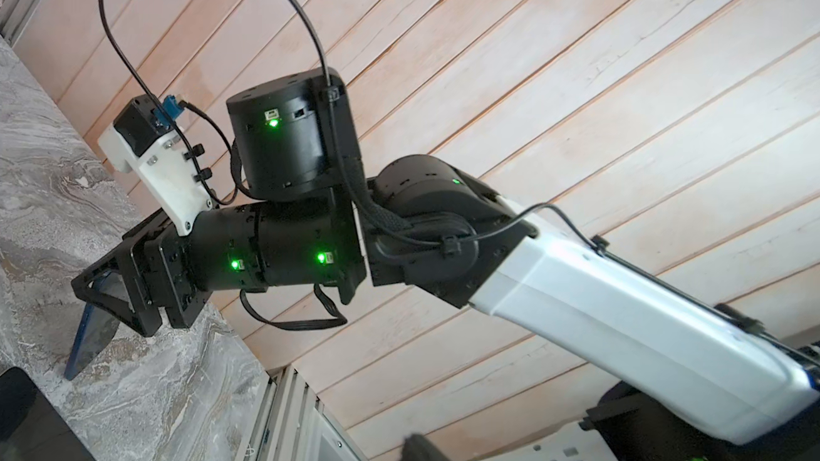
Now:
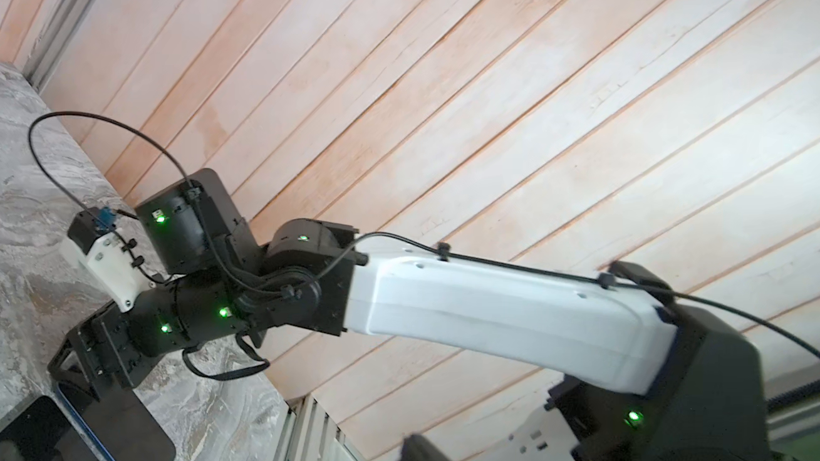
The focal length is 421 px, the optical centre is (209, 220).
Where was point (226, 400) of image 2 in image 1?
[207, 371]
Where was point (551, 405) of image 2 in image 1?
moved
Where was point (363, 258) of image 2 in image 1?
moved
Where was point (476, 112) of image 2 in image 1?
[472, 80]
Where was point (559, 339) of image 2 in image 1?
moved
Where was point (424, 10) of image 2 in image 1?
out of view
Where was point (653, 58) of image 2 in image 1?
[655, 28]
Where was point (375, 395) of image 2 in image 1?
[355, 366]
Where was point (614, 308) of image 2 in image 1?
moved
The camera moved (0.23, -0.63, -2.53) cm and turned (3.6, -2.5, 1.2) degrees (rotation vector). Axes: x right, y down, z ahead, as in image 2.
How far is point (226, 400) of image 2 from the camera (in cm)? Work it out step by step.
In image 1: (207, 371)
Lens distortion: small, but non-square pixels can throw off triangulation
Depth ≈ 58.6 cm
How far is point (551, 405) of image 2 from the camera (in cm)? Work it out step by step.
In image 1: it moved, so can't triangulate
Depth ≈ 33.6 cm
